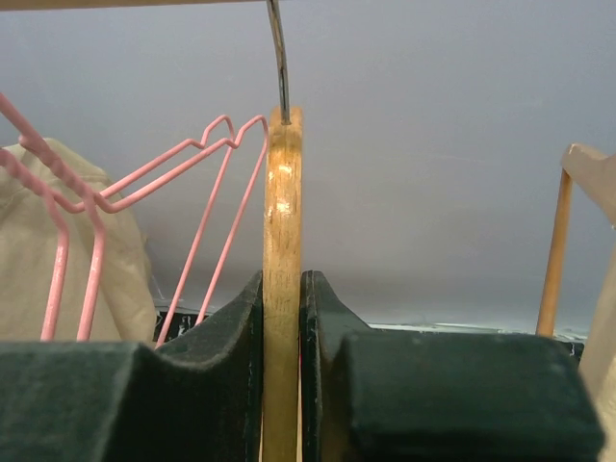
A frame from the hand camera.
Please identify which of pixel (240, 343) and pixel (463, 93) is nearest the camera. pixel (240, 343)
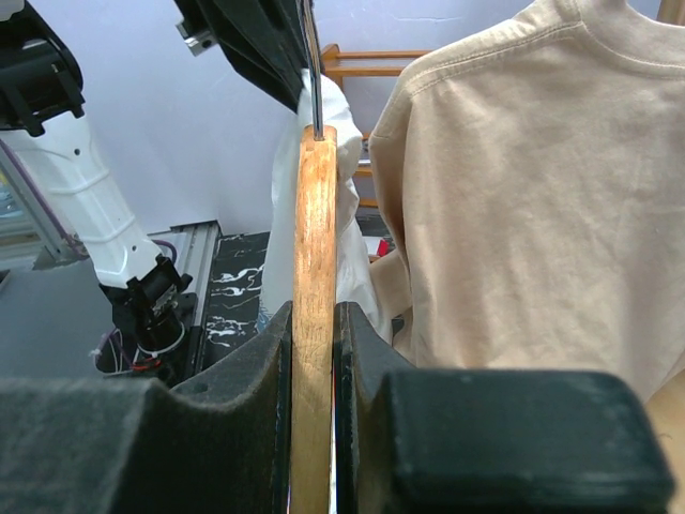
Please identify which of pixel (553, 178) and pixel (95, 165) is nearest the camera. pixel (553, 178)
